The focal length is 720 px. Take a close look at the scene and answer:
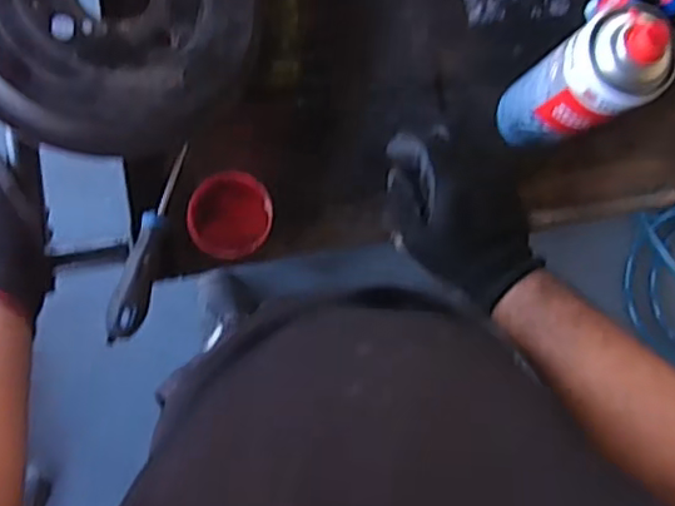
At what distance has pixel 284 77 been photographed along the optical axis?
626mm

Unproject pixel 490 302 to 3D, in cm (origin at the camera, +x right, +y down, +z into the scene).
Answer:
(11.6, 3.6, 54.2)

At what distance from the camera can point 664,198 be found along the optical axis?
0.598 meters

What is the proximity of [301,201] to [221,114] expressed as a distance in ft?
0.339

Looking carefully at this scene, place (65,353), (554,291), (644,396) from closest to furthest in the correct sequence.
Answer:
1. (644,396)
2. (554,291)
3. (65,353)

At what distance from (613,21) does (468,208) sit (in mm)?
169

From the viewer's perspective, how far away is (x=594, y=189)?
65.2 centimetres

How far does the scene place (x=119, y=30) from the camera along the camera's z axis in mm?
532

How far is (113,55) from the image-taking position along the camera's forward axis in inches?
20.83

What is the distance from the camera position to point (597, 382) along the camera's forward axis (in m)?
0.464

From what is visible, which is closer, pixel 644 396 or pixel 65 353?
pixel 644 396

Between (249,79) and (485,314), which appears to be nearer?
(485,314)

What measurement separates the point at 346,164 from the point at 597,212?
0.217 metres

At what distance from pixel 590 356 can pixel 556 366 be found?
24 mm

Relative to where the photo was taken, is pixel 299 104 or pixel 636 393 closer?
pixel 636 393

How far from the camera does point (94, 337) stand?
1.394 meters

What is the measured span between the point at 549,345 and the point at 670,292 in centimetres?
108.0

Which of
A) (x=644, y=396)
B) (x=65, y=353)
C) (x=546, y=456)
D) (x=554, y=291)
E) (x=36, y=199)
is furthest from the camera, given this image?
(x=65, y=353)

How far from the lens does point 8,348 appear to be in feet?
1.687

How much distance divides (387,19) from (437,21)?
0.047 m

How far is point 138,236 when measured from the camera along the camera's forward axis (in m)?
0.576

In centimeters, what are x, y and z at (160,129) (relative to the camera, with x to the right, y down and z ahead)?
(-13.8, -9.8, 56.1)

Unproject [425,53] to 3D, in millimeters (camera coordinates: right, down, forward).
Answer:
(79, -181, 628)
